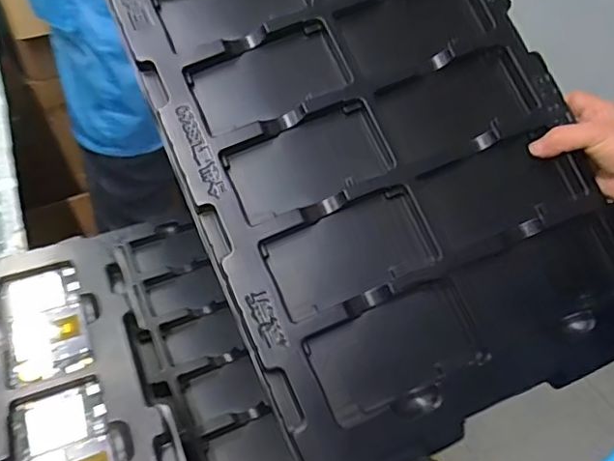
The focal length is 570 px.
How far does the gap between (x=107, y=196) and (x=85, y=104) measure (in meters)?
0.186

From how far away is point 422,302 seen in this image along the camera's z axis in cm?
46.6

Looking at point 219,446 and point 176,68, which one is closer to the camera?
point 176,68

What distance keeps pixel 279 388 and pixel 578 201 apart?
29.7 cm

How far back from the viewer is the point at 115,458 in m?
0.425

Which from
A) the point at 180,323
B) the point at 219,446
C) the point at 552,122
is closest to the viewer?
the point at 552,122

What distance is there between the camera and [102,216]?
1105mm

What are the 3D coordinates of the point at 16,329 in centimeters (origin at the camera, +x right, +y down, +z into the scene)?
(-26.6, 9.0, 50.9)

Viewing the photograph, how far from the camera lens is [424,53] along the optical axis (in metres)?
0.506

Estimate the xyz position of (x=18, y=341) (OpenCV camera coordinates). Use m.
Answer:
(-0.258, 0.100, 0.499)

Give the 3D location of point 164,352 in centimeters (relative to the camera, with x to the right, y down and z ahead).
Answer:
(-18.1, 15.4, 71.1)

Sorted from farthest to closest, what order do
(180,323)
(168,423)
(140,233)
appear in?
(140,233) → (180,323) → (168,423)

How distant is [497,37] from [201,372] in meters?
0.487

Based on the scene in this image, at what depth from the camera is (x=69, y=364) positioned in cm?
48.5

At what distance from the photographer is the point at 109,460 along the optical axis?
1.391ft

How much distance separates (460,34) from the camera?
0.515 metres

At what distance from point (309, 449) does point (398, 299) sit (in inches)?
5.37

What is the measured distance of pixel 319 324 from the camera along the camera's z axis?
1.457 ft

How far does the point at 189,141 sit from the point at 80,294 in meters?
0.197

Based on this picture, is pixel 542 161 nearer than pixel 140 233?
Yes

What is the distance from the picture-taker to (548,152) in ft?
1.619

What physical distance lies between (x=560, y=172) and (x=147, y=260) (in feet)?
1.883

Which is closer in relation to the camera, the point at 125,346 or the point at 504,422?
the point at 125,346
